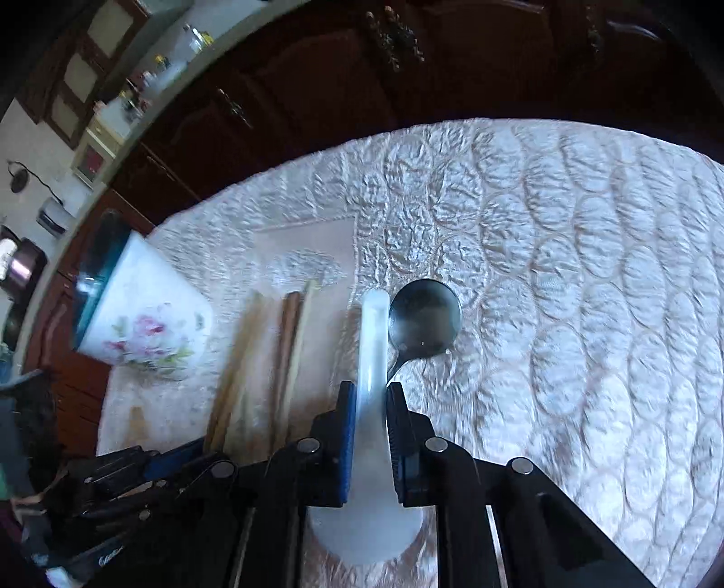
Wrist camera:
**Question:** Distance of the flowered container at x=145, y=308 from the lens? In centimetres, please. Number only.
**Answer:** 16.0

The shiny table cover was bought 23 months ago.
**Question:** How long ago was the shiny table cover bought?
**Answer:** It was bought 23 months ago.

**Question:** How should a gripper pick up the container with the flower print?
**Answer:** Grip it gently around its sides with even pressure so that it doesn't slip or get crushed.

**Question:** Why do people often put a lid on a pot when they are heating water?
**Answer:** A lid traps heat and steam, so the water boils sooner.

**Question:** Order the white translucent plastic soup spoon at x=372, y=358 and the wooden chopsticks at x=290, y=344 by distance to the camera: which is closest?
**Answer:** white translucent plastic soup spoon

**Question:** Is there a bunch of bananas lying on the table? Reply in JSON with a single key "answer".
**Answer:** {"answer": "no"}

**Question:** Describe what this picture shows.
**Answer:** A robotic gripper reaches over a table with a shiny, quilted-looking cover that holds various utensils and a floral container, with dark wooden cabinets behind.

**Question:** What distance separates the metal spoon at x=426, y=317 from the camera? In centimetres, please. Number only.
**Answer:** 13.9

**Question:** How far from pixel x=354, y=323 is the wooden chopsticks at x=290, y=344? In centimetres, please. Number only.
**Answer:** 4.6

